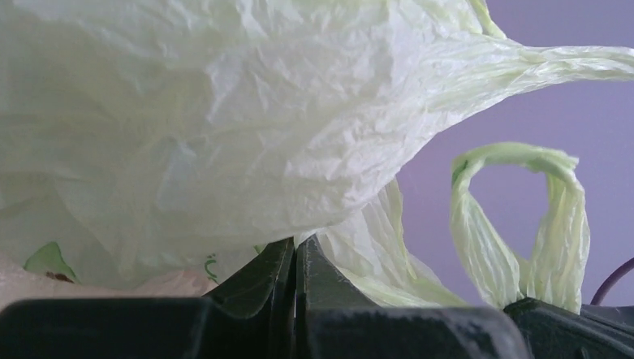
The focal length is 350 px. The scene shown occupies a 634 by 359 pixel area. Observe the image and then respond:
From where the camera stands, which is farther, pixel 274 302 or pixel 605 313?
pixel 605 313

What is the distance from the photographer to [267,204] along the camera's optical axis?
0.408 ft

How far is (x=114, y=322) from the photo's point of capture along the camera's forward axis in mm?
33

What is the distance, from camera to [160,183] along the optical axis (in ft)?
0.400

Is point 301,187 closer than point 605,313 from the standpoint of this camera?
Yes

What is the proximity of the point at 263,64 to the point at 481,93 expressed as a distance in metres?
0.092

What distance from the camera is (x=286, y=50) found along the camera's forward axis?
11.4 centimetres

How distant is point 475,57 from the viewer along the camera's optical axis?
0.451 feet

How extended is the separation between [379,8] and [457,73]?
4.1 cm

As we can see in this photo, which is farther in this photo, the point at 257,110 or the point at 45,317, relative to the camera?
the point at 257,110

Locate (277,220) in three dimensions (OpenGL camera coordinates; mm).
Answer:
(-14, -15, -126)

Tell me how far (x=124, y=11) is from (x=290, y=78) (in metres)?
0.056

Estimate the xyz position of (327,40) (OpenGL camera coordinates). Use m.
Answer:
(0.004, 0.048, -0.119)

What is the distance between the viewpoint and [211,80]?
0.110m

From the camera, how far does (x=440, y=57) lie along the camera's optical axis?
13.5cm

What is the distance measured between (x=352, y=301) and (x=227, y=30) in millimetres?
91

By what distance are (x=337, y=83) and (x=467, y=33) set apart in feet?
0.196

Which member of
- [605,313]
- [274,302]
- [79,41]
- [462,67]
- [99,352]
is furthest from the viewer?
[605,313]

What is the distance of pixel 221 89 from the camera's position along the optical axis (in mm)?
112

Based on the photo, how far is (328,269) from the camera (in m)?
0.097

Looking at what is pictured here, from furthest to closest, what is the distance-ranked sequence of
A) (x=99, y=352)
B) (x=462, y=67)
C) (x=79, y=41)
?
(x=462, y=67) → (x=79, y=41) → (x=99, y=352)

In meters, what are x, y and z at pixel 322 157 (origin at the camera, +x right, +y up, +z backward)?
(0.002, 0.008, -0.126)
